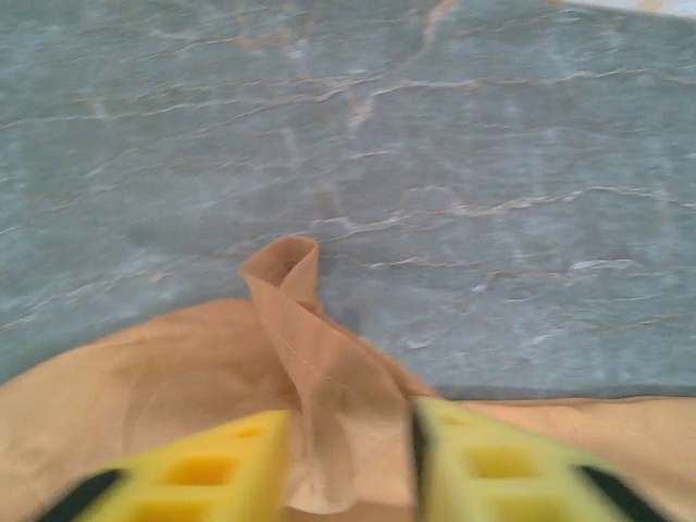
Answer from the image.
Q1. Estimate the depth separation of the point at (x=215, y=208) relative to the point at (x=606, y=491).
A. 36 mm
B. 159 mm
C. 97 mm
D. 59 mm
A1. B

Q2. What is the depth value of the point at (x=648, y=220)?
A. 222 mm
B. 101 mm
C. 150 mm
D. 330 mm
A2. A

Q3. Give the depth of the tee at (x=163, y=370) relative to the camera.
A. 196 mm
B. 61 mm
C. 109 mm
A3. A

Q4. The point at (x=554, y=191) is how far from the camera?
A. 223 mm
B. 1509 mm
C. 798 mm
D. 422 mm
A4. A

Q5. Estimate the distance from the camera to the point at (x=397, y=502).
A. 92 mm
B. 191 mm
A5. B

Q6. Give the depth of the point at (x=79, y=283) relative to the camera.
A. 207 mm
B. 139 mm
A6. A

